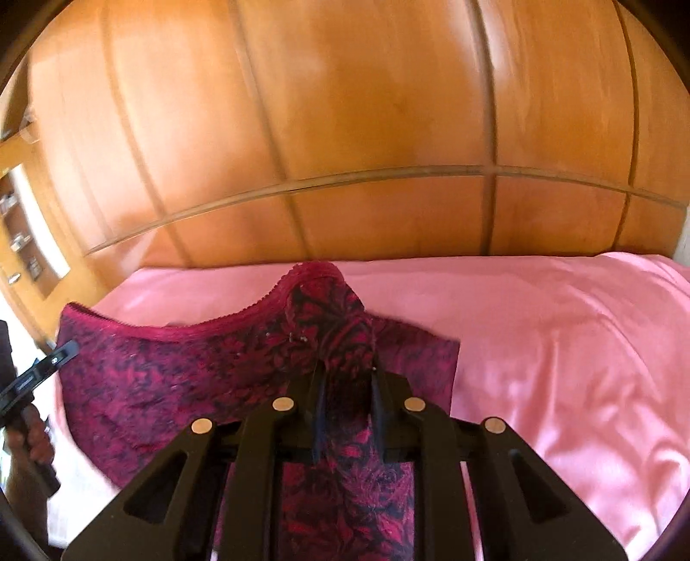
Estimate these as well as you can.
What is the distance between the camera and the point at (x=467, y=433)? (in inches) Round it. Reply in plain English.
3 inches from the camera.
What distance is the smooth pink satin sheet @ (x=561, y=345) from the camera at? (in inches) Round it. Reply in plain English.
Roughly 11 inches from the viewpoint.
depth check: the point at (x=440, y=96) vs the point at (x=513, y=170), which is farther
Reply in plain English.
My answer is the point at (x=513, y=170).
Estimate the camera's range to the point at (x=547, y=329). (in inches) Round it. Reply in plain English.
12 inches or so.
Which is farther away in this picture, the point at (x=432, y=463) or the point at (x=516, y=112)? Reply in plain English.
The point at (x=516, y=112) is more distant.
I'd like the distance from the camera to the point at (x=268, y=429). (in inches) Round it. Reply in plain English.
It's about 3 inches away.
